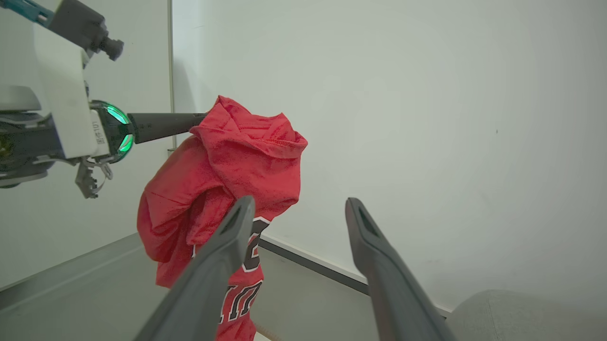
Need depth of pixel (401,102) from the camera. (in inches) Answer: 23.9 inches
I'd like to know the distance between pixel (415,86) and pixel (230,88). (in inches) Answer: 25.6 inches
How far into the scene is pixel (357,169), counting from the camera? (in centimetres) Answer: 71.4 centimetres
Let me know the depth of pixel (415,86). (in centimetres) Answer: 58.3 centimetres
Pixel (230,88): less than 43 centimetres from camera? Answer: no
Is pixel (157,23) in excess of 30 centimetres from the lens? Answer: yes
